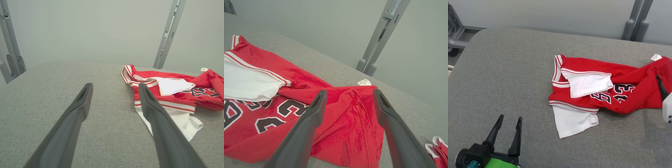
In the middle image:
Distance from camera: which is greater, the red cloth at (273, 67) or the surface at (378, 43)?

The surface at (378, 43).

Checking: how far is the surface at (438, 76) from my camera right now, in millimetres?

527 mm.

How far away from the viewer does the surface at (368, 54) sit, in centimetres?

62.4 cm.

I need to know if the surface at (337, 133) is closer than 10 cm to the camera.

Nope.

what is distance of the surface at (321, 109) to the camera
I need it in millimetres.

90 mm.

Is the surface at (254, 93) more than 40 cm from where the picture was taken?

Nope.

